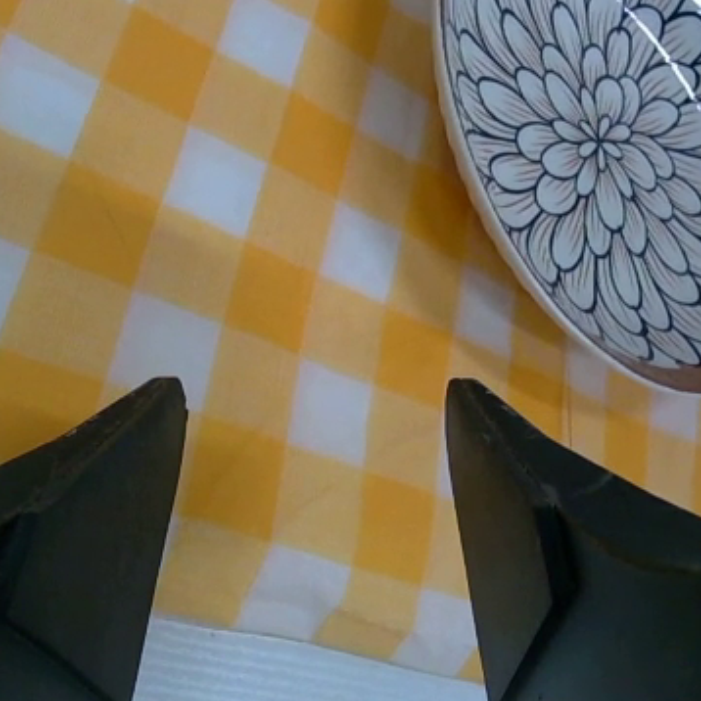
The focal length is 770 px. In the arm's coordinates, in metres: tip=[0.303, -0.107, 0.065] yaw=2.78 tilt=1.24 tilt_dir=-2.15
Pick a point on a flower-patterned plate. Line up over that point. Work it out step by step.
Flower-patterned plate: at (621, 110)
Where the gripper would land: (219, 429)
Error right in the image ≈ 0.165 m
Error up in the image ≈ 0.138 m
Image right, in the arm's axes = (cos(yaw), sin(yaw)) = (cos(2.78), sin(2.78)) = (-0.935, 0.354)
Image up, in the arm's axes = (-sin(yaw), cos(yaw)) = (-0.354, -0.935)
Move = error right × image right + error up × image up = 0.165 × (-0.935, 0.354) + 0.138 × (-0.354, -0.935) = (-0.203, -0.071) m
Goal = tip + move = (0.303, -0.107) + (-0.203, -0.071) = (0.100, -0.178) m
Length of the move = √((-0.203)² + (-0.071)²) = 0.215 m
Lined up to begin with (within 0.02 m)? 0.215 ≥ 0.02, so no
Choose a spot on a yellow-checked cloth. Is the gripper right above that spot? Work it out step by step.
Yellow-checked cloth: at (83, 124)
Where the gripper would land: (219, 429)
Error right in the image ≈ -0.040 m
Error up in the image ≈ 0.076 m
Image right, in the arm's axes = (cos(yaw), sin(yaw)) = (cos(2.78), sin(2.78)) = (-0.935, 0.354)
Image up, in the arm's axes = (-sin(yaw), cos(yaw)) = (-0.354, -0.935)
Move = error right × image right + error up × image up = -0.040 × (-0.935, 0.354) + 0.076 × (-0.354, -0.935) = (0.010, -0.085) m
Goal = tip + move = (0.303, -0.107) + (0.010, -0.085) = (0.313, -0.192) m
Length of the move = √(0.010² + (-0.085)²) = 0.086 m
Lined up (within 0.02 m)? 0.086 ≥ 0.02, so no
